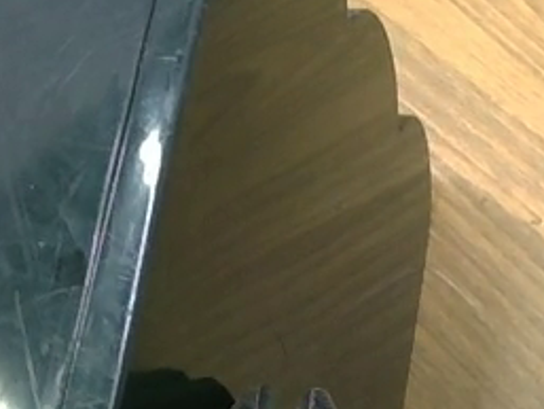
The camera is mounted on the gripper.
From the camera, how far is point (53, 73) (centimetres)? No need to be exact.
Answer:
It's about 13 centimetres away.
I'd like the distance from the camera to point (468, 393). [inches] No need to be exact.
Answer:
It's 11 inches away.
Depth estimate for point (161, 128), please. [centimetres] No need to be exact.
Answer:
Around 12 centimetres.
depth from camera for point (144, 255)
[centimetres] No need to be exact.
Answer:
The depth is 11 centimetres.
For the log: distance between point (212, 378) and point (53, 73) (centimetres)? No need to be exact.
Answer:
They're about 5 centimetres apart.
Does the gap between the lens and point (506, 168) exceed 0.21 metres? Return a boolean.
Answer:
true
